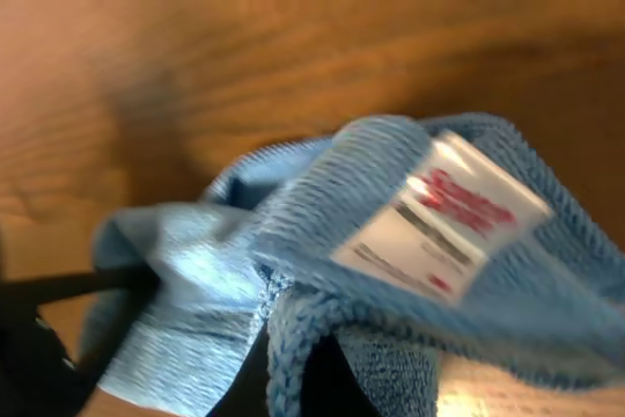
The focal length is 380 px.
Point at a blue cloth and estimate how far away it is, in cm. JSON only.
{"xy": [211, 255], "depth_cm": 18.6}
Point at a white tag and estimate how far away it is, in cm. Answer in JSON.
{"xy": [463, 209], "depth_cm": 11.5}
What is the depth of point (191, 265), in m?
0.19
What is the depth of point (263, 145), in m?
0.19
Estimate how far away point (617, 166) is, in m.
0.12
